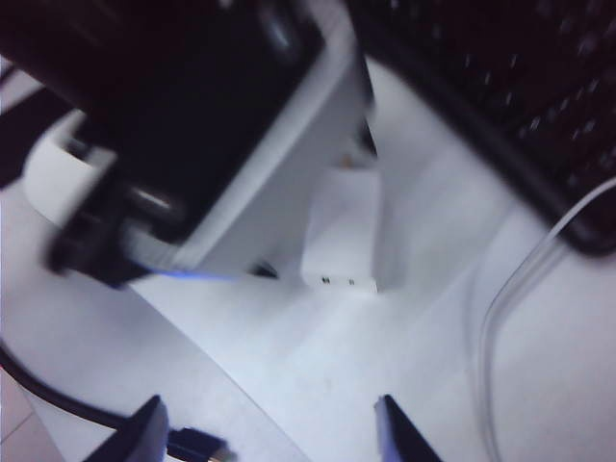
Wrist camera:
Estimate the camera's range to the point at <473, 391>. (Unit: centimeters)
23.8

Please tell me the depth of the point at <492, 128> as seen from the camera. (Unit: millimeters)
259

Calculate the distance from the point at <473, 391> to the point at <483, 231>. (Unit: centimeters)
9.4

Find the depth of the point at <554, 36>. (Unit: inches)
10.3

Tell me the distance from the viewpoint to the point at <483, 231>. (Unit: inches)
10.7

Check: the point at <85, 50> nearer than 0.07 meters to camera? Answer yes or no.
no

